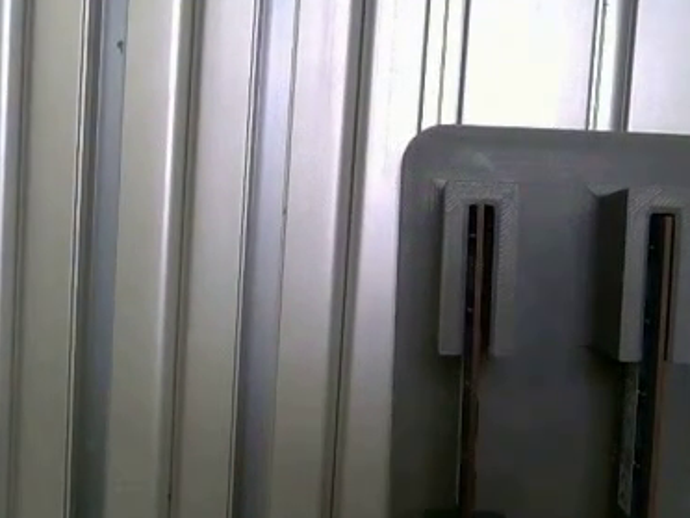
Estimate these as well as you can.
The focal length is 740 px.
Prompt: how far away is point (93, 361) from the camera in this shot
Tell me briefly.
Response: Roughly 7.0 in.

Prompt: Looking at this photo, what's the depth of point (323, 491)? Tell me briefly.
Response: Somewhere near 6.8 in.

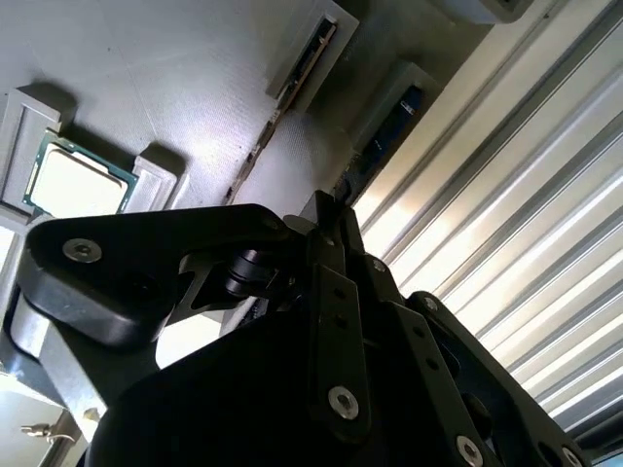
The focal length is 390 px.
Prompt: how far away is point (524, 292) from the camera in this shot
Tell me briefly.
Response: Roughly 8.2 in.

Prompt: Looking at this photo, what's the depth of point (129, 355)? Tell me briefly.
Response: Somewhere near 2.8 in.

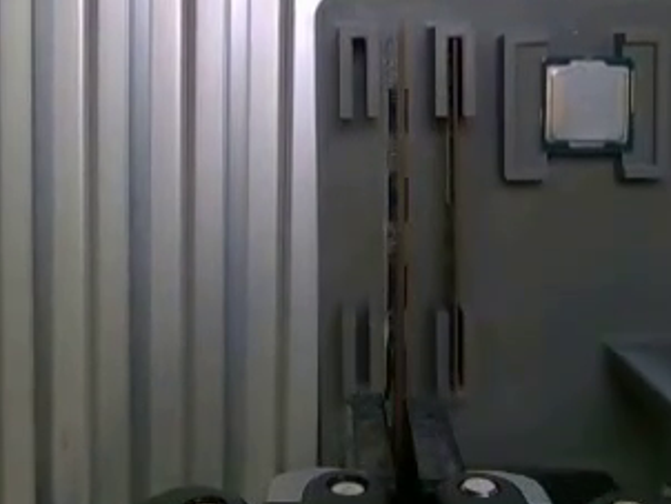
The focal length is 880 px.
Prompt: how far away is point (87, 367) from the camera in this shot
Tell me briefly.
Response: Roughly 14.5 in.

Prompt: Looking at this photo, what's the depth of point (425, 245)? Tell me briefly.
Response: Somewhere near 13.9 in.

